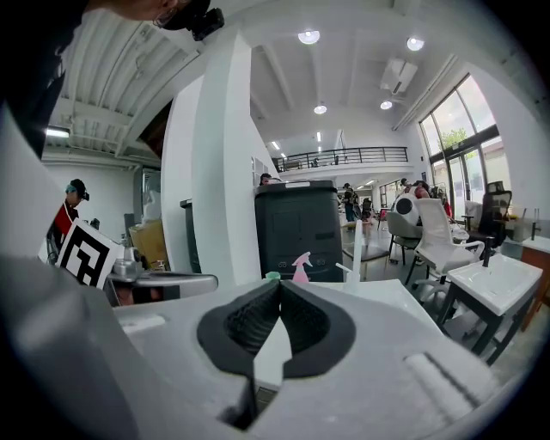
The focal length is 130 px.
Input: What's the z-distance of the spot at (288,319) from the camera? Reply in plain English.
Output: About 0.3 ft from the camera.
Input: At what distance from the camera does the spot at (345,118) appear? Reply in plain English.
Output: It's roughly 14.8 ft from the lens.
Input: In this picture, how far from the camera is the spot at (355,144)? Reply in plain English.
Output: It's about 16.2 ft away.
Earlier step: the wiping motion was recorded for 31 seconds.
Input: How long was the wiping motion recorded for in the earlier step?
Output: The wiping motion was recorded for 31 seconds.
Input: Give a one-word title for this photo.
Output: Workshop
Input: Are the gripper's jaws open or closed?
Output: The dark jaws have a gap between them but their tips are together or nearly so, so the gripper looks mostly closed.
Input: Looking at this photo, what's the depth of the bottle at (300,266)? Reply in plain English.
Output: 1.7 ft from the camera.
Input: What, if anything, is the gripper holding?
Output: The gripper doesn't appear to be holding anything.
